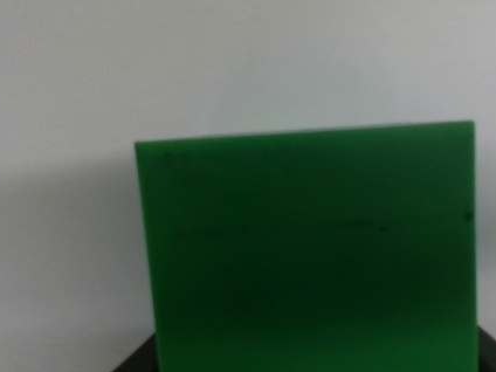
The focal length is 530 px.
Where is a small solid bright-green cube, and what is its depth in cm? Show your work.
Location: (310, 224)
Endpoints: (152, 277), (474, 270)
Apparent span = √((474 - 152)² + (277 - 270)²) = 322 px
True span ≈ 5.2 cm
Depth = focal length × true span / apparent span = 530 × 5.2 / 322 = 8.6 cm
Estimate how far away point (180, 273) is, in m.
0.085
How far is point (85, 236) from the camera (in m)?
0.128
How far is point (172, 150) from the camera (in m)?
0.082
